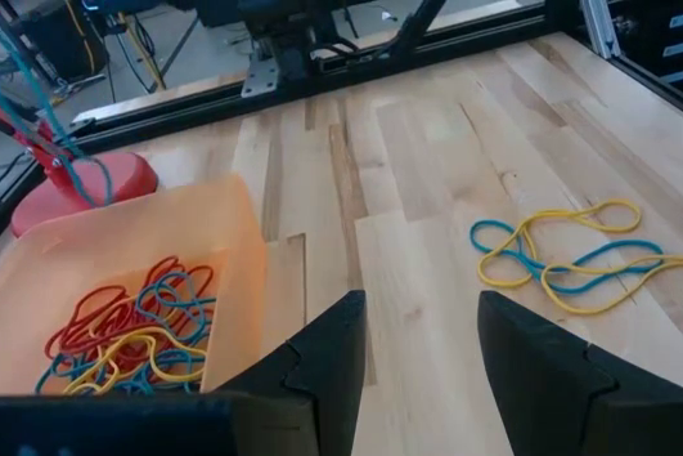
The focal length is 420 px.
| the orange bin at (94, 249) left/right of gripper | left |
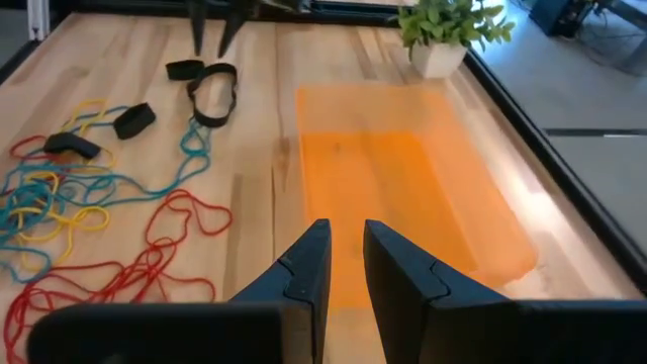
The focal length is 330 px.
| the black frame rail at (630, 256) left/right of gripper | right |
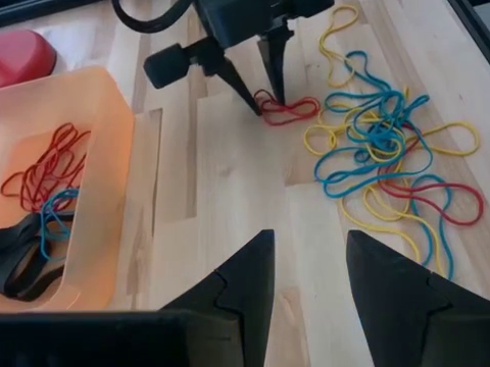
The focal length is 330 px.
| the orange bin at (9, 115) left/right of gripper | left |
